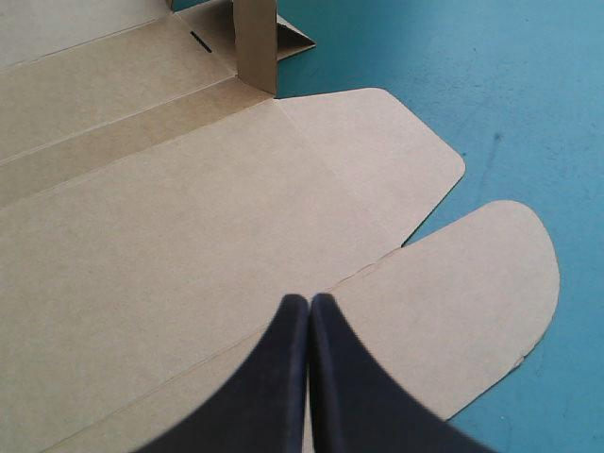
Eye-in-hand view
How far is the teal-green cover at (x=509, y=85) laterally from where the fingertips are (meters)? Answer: 0.196 m to the right.
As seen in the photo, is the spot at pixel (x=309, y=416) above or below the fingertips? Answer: Below.
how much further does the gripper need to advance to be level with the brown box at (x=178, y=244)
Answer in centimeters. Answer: Roughly 20.4 cm.
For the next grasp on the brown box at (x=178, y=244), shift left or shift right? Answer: Left.
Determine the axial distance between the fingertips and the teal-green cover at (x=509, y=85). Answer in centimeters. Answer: Roughly 35.9 cm.
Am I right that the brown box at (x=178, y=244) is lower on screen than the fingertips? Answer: No.
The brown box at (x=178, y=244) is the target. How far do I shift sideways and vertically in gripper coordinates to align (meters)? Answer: 0.091 m to the left; 0.074 m down.
